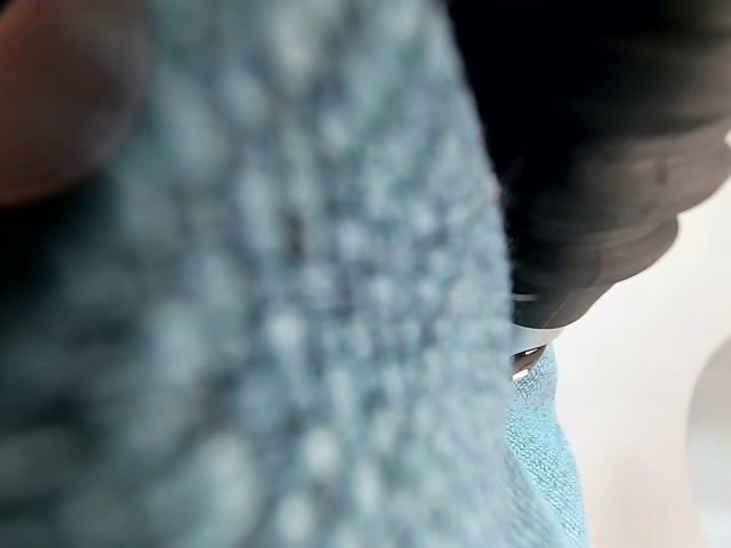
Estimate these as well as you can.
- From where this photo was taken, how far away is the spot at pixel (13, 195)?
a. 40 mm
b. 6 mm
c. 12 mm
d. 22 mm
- a
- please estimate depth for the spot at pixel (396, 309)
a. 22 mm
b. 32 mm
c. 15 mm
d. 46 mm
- d
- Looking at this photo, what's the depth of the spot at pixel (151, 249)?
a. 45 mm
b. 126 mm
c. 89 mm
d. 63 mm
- a
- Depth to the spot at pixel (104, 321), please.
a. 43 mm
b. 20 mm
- a
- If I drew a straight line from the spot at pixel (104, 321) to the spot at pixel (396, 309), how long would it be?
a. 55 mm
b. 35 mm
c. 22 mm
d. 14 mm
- b
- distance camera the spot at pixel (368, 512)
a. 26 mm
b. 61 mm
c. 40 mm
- c
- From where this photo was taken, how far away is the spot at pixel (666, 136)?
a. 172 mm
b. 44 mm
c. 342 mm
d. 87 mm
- b
